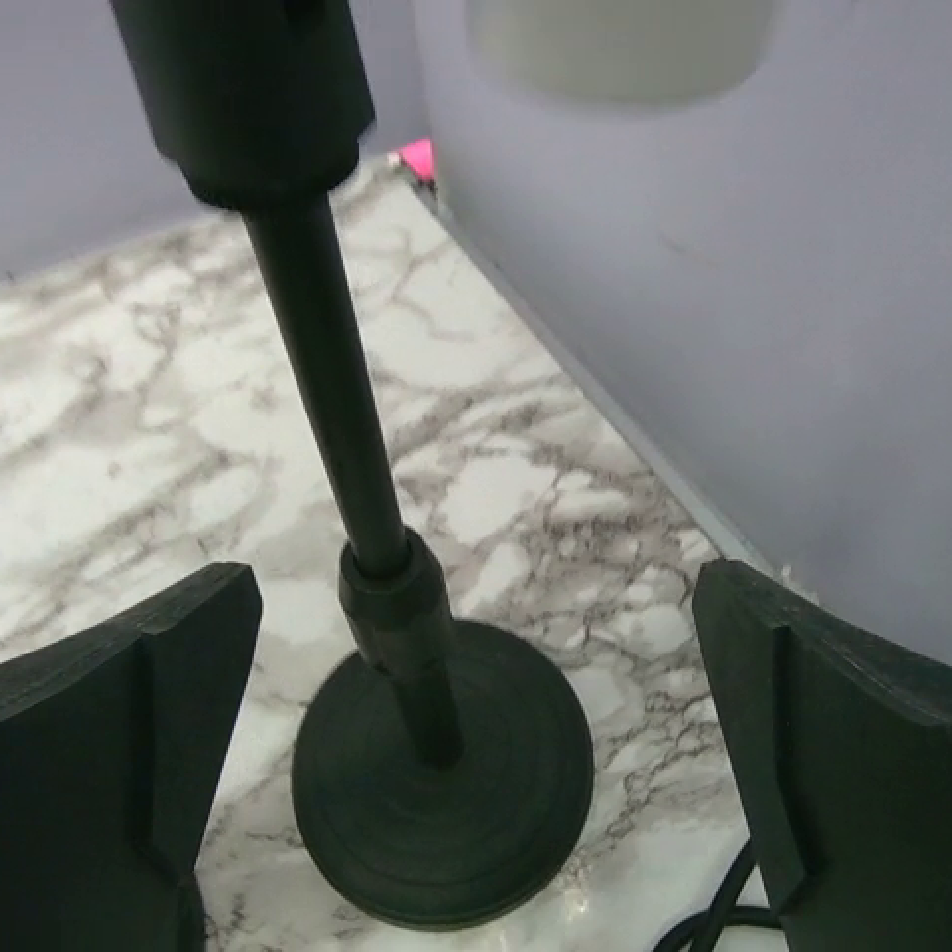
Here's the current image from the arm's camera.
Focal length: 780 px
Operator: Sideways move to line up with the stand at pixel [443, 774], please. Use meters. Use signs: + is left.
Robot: 0.016
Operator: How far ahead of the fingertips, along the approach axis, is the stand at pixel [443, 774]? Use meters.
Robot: 0.016
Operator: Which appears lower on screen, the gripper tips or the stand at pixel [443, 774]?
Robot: the stand at pixel [443, 774]
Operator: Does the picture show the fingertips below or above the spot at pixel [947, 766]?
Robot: above
